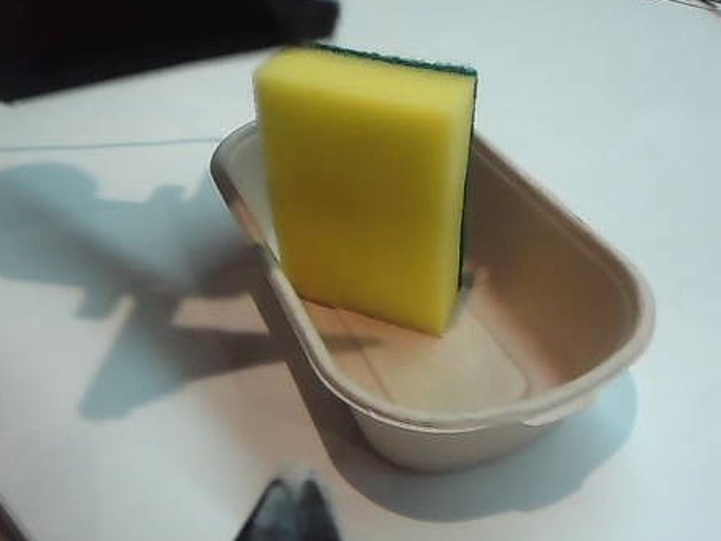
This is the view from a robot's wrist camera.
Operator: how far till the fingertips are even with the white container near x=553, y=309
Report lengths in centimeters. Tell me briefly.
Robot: About 15.3 cm along the axis.
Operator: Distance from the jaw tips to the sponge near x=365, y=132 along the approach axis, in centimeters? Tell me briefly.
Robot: It's 15.3 cm.
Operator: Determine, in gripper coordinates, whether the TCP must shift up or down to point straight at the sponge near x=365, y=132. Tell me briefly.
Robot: Shift down.
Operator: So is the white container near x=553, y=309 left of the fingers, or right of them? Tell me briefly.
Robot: That's right.
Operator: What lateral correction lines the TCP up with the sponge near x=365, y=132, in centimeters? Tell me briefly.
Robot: It comes to 0.8 cm to the right.
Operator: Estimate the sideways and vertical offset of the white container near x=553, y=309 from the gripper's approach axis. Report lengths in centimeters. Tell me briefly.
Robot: Move 7.9 cm to the right and 9.3 cm down.
